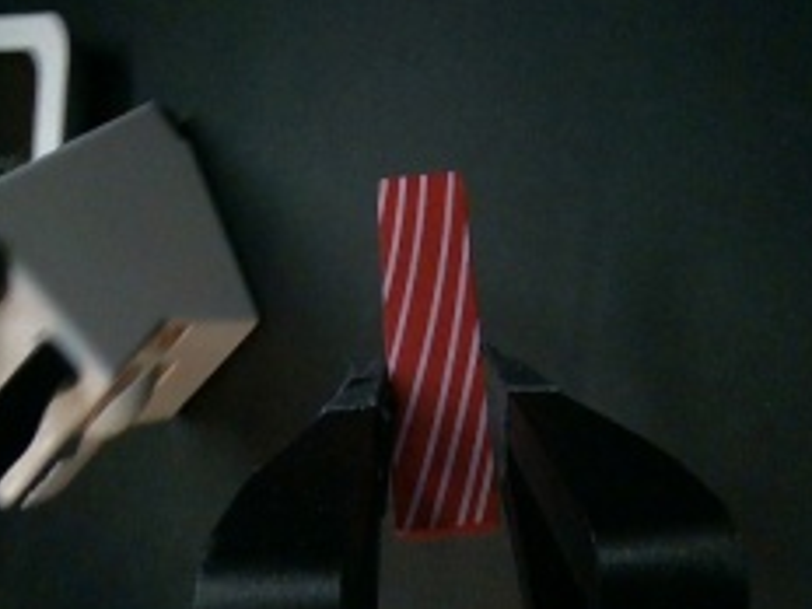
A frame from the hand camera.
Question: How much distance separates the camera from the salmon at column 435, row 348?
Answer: Roughly 13.2 centimeters.

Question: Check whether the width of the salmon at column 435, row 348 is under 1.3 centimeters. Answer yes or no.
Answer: No

